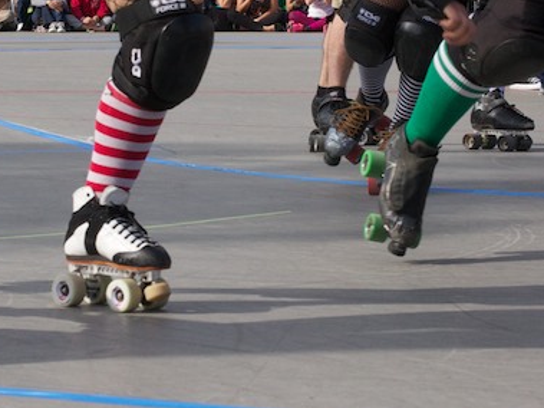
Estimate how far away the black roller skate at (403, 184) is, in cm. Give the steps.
Edge pixels: (418, 141), (394, 255)
Actual size ≈ 28.4 cm
Size in pixels = √((418 − 394)² + (255 − 141)²) = 116 px
Focal length ≈ 1720 px
Depth = focal length × actual size / size in pixels = 1720 × 28.4 / 116 = 421.1 cm
